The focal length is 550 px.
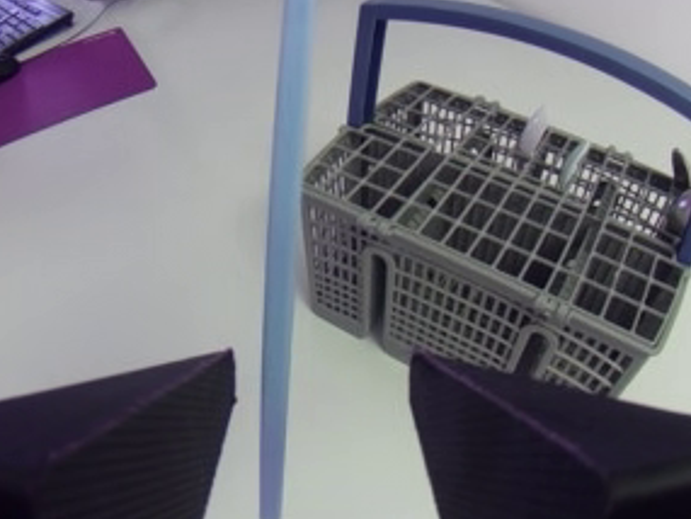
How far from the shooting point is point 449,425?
0.090 meters

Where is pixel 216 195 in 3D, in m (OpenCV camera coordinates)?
(-0.116, -0.057, 0.487)

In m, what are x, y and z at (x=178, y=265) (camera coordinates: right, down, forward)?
(-0.134, 0.006, 0.429)

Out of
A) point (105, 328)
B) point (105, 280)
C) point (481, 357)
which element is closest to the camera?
point (481, 357)

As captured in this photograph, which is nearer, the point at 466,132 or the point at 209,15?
the point at 466,132

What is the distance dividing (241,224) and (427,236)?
0.724 feet

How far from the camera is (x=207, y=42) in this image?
71.2 cm

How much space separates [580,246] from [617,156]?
0.092 meters

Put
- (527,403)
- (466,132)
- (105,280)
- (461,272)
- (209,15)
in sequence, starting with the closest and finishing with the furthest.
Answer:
(527,403), (461,272), (466,132), (105,280), (209,15)

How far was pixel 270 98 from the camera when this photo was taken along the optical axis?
0.600 meters

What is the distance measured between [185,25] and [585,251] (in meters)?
0.705

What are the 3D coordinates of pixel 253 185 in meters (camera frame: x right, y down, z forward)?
(-0.084, -0.067, 0.496)

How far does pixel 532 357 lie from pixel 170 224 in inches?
12.49

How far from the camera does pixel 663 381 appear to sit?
345 millimetres

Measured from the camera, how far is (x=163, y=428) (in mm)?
74

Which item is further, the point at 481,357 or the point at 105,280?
the point at 105,280

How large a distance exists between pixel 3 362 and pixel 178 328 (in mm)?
145

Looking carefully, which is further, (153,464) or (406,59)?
(406,59)

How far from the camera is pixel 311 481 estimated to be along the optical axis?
312mm

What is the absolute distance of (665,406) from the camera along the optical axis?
33.1cm

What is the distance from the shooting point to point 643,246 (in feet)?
0.880

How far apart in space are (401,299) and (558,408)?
0.255 m

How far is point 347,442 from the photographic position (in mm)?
329
